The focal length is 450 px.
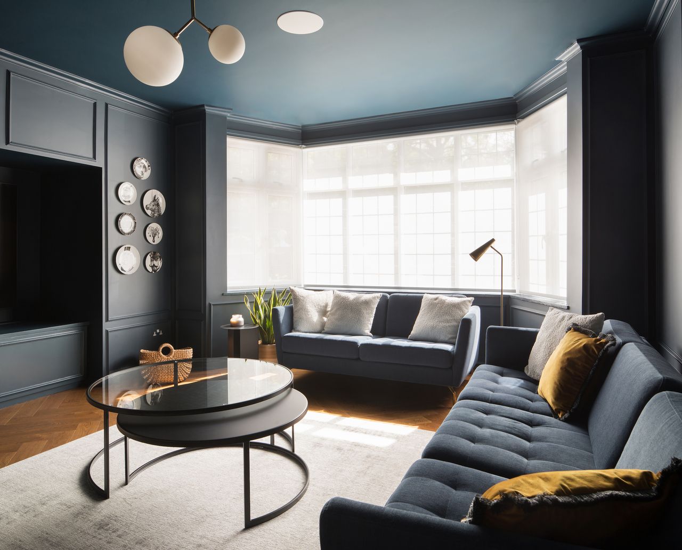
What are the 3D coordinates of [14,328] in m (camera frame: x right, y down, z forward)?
(-2.74, 0.44, 3.79)

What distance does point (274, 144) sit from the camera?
5.28m

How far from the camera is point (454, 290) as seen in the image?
4797mm

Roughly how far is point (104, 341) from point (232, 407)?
2.65 m

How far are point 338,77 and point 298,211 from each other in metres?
1.83

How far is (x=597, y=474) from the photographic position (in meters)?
0.93

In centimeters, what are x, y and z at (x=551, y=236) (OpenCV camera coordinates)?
(186, -34, 398)

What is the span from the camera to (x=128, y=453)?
87.8 inches

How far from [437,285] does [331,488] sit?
9.98ft

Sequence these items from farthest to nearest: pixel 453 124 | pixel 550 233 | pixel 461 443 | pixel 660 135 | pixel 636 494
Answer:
pixel 453 124 → pixel 550 233 → pixel 660 135 → pixel 461 443 → pixel 636 494

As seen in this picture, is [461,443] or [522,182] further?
[522,182]

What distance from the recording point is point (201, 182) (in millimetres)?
4699

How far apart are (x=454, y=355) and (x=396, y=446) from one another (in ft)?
3.27

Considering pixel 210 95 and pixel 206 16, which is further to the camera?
pixel 210 95

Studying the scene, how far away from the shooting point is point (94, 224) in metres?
4.17

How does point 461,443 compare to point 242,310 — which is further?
point 242,310

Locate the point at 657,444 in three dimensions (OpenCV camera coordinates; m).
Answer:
(0.74, 0.40, 1.06)

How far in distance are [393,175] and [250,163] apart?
1.63 meters

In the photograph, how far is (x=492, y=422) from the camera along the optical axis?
198 cm

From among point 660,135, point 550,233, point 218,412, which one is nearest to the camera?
point 218,412

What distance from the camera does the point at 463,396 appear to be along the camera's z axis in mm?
2363

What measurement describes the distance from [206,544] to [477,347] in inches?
112

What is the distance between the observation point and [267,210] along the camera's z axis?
5.23m
